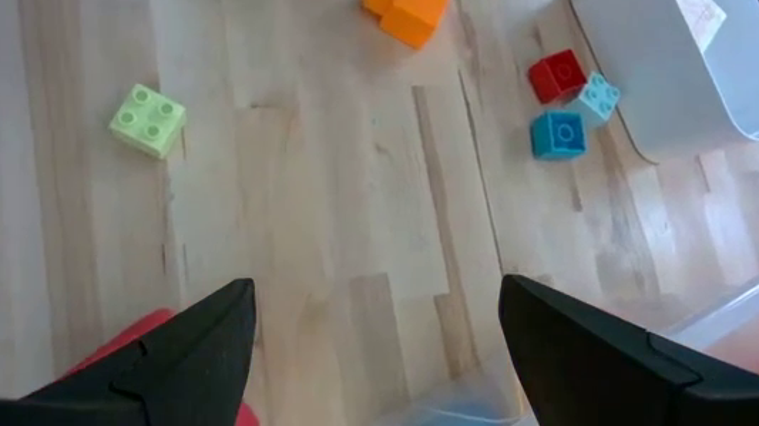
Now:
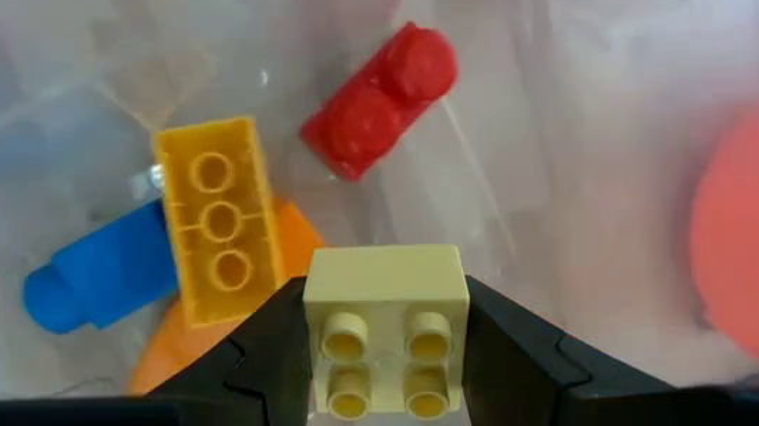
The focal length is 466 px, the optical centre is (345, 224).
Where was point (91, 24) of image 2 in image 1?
[434, 296]
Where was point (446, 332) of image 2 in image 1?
moved
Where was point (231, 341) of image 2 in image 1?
on the gripper
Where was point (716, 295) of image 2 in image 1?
out of view
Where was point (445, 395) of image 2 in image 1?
moved
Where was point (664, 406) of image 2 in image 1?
on the gripper
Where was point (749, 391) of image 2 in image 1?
on the gripper
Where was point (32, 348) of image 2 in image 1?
out of view
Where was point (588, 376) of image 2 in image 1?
on the gripper
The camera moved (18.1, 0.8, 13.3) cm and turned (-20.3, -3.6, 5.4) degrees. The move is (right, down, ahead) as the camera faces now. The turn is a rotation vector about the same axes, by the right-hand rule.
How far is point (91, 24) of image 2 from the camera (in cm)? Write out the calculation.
Same point in image 1: (434, 296)
Lens distortion: small
Corrected for the turn = (434, 296) rotated by (20.3, 3.6, -5.4) degrees = (465, 119)
Shift in x = 465 − 91 = 374 px
Pixels from centre = 465 − 345 = 120 px
Depth = (focal length × move right − pixels from centre × move ahead) / shift = (466 × 18.1 − 120 × 13.3) / 374 = (8434.6 − 1596) / 374 = 6838.6 / 374 = 18.3 cm
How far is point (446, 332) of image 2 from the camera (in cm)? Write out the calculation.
Same point in image 1: it moved, so can't triangulate
Depth by eye ≈ 8.6 cm
